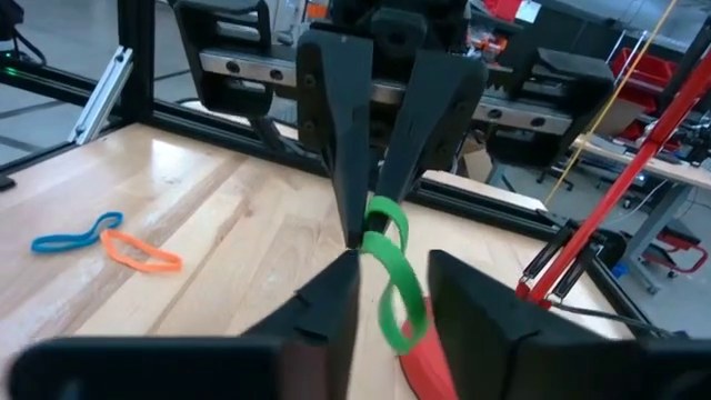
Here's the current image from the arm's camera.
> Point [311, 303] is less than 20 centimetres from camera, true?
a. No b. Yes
b
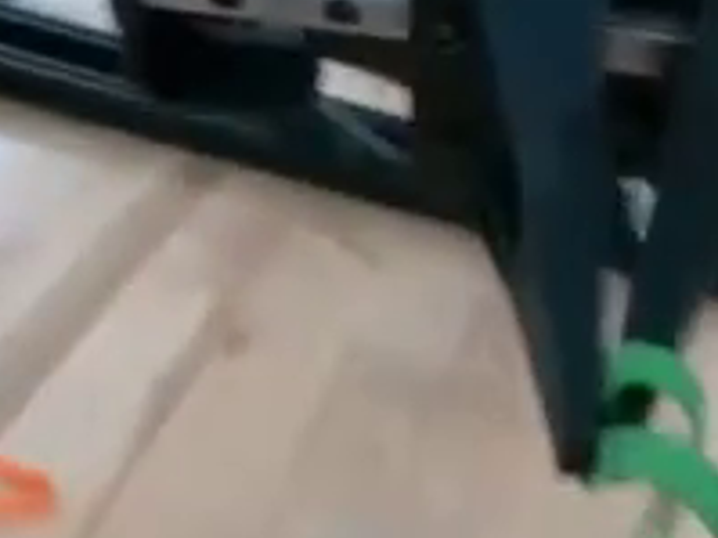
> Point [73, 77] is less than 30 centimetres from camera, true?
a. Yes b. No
b
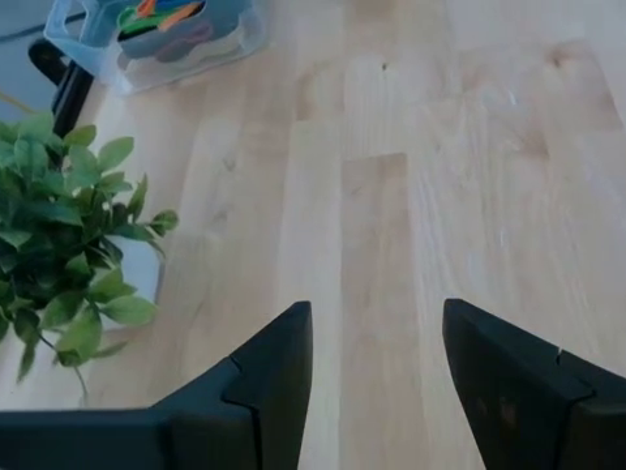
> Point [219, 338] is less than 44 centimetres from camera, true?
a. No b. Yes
b
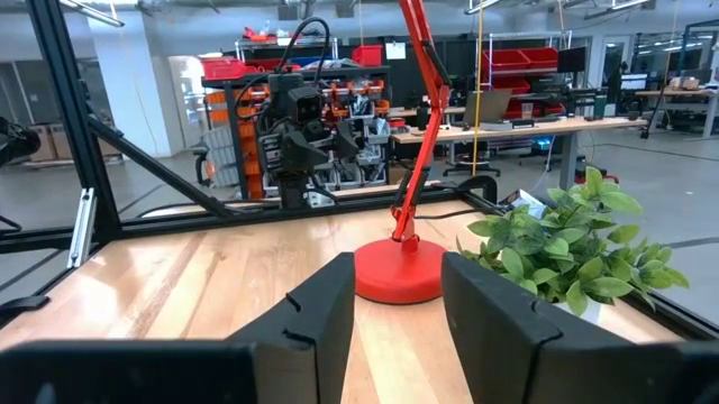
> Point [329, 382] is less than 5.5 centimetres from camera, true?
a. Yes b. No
b
